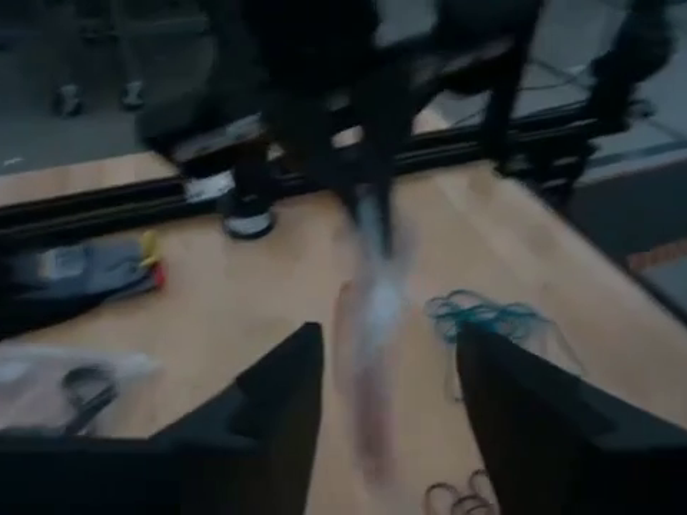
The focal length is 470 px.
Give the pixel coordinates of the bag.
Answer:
(374,322)

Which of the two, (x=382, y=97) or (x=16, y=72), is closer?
(x=382, y=97)

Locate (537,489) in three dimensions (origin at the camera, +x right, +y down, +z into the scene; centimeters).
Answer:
(3.0, 3.6, 7.0)

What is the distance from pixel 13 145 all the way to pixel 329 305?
7.497ft

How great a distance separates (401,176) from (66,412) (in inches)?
19.15

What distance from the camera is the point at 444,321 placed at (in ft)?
1.51

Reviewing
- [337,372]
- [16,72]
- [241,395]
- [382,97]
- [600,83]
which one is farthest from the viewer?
[16,72]

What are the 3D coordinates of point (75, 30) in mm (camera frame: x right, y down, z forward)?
(-1648, -1395, 2873)

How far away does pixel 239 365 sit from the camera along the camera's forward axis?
0.42m

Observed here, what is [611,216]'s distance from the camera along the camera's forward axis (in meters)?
1.70

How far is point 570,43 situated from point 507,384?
12.287 feet

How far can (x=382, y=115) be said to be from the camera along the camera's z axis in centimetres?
20.2

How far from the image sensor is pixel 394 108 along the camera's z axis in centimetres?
20.3

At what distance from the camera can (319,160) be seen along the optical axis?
20.4cm

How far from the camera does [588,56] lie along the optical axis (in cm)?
295.4

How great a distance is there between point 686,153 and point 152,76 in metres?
2.75

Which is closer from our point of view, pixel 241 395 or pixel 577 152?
pixel 241 395

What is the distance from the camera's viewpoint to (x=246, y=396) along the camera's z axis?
0.07m
